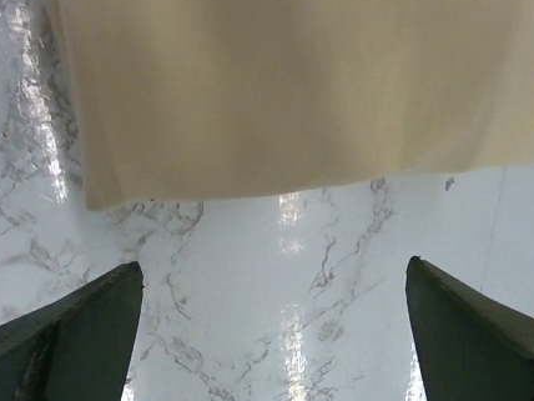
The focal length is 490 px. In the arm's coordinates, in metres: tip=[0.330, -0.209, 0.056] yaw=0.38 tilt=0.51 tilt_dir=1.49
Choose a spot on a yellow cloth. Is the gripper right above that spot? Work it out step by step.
Yellow cloth: at (252, 51)
Going straight down, the gripper lands at: (244, 213)
Gap right in the picture: about 0.001 m
Gap up in the picture: about 0.062 m
Picture right, in the arm's axes = (cos(yaw), sin(yaw)) = (cos(0.38), sin(0.38)) = (0.929, 0.371)
Picture up, in the arm's axes = (-sin(yaw), cos(yaw)) = (-0.371, 0.929)
Move = gap right * picture right + gap up * picture up = 0.001 * (0.929, 0.371) + 0.062 * (-0.371, 0.929) = (-0.022, 0.058) m
Goal = tip + move = (0.330, -0.209) + (-0.022, 0.058) = (0.308, -0.151) m
Distance to move = sqrt((-0.022)^2 + 0.058^2) = 0.062 m
Lined up (within 0.02 m)? 0.062 >= 0.02, so no
